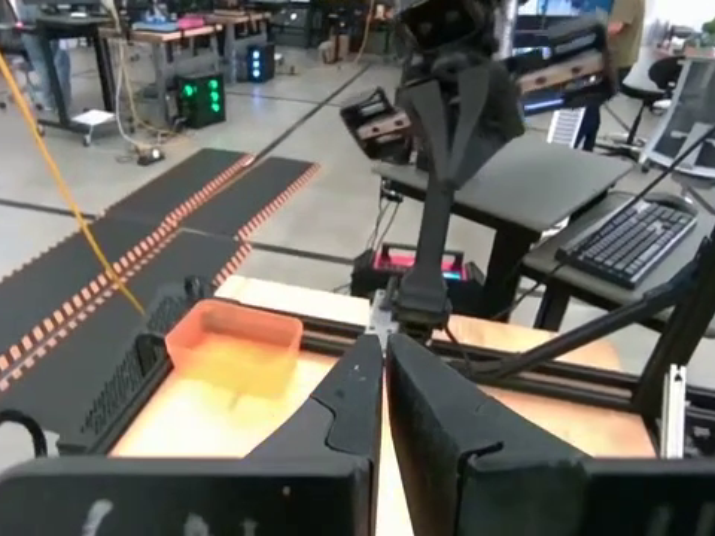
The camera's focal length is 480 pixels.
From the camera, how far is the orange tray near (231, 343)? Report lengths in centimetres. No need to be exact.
79 centimetres
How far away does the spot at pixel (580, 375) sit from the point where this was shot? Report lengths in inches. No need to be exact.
31 inches
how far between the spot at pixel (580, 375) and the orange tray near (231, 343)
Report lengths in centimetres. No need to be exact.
57 centimetres
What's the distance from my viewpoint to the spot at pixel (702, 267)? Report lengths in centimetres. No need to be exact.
63 centimetres
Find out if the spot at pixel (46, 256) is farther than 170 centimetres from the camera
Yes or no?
yes
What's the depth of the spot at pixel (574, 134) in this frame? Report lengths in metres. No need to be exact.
2.92 metres
